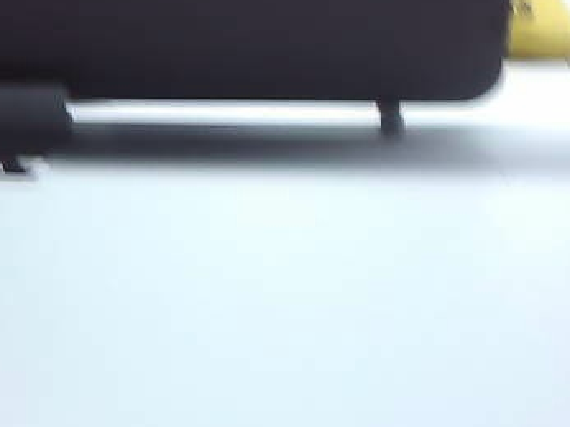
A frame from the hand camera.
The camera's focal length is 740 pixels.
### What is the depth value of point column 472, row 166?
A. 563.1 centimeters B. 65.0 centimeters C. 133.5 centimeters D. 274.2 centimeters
B. 65.0 centimeters

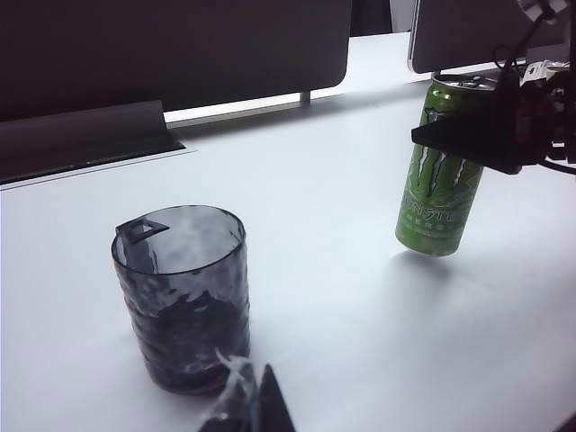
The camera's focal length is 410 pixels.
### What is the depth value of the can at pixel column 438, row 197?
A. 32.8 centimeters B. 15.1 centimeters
A. 32.8 centimeters

